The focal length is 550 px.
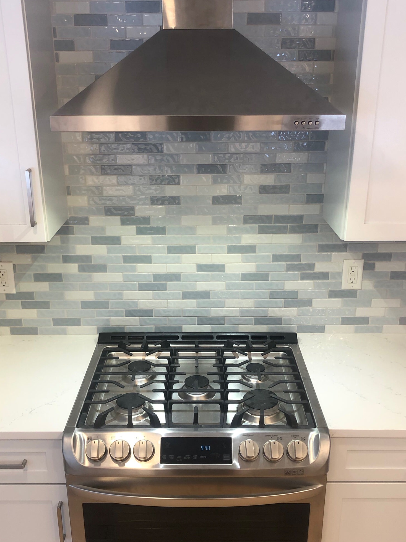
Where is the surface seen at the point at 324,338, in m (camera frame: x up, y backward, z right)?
(-0.28, -2.26, 0.50)

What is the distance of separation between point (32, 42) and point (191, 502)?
1482 millimetres

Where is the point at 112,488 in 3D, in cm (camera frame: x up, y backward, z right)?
(-66, -164, -28)

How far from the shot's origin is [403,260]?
2.20 metres

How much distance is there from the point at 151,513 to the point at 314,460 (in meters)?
0.54

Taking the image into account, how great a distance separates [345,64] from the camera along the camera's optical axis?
184 centimetres

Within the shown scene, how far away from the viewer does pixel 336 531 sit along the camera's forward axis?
179cm

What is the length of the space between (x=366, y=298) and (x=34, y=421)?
1.36m

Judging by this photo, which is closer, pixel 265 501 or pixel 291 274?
pixel 265 501

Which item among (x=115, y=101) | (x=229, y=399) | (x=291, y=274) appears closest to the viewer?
(x=115, y=101)

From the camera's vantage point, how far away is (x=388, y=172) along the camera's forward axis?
70.3 inches

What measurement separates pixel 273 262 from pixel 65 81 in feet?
3.37

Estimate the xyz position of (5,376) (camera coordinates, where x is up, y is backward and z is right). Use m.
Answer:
(-0.38, -1.98, -0.72)

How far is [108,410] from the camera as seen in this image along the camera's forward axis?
5.72 feet

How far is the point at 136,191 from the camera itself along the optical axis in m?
2.11

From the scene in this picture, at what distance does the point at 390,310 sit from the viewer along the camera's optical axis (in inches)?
89.3

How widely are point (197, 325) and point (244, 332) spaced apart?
0.20 metres

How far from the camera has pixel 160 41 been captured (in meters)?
1.67

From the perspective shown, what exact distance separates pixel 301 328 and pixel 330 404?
0.52 metres

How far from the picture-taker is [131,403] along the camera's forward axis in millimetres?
1776

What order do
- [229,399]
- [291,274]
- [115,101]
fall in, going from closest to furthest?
[115,101]
[229,399]
[291,274]

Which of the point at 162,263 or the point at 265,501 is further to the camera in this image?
the point at 162,263

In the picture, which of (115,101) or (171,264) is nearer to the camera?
(115,101)
